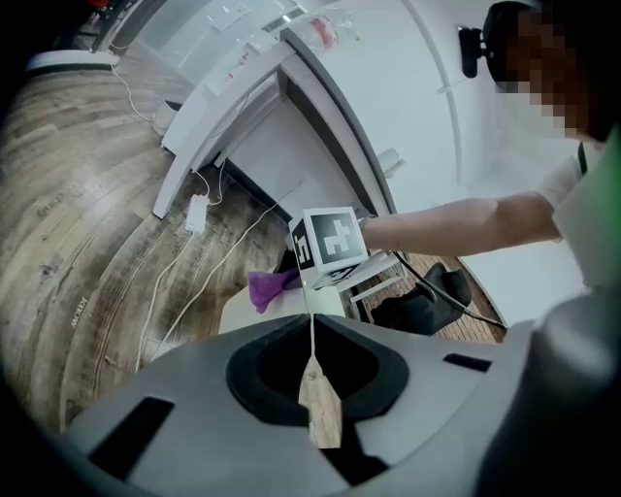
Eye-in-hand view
Measured from the camera, the farther of the surface at (197, 258) and the surface at (207, 153) is the surface at (207, 153).
Relative to the camera, the surface at (291, 179) sits at a depth of 1172 mm.
The real-world distance between the surface at (291, 179) and the surface at (207, 153) is approximately 671 mm.
In the depth comparison of the surface at (210, 158) and the surface at (300, 137), the closer one is the surface at (210, 158).
When the surface at (184, 287) and the surface at (388, 169) are compared by distance to the camera, the closer is the surface at (184, 287).
The surface at (210, 158) and the surface at (388, 169) sit about 1114 mm from each other.
